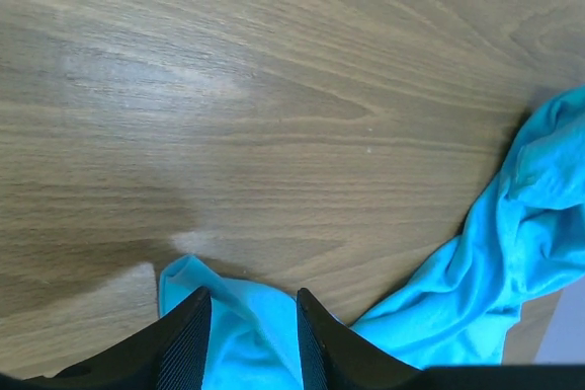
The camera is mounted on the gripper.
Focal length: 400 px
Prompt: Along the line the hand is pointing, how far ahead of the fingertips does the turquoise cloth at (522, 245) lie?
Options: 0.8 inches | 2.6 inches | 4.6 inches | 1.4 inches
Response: 4.6 inches

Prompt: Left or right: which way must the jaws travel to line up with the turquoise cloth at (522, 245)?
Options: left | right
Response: right

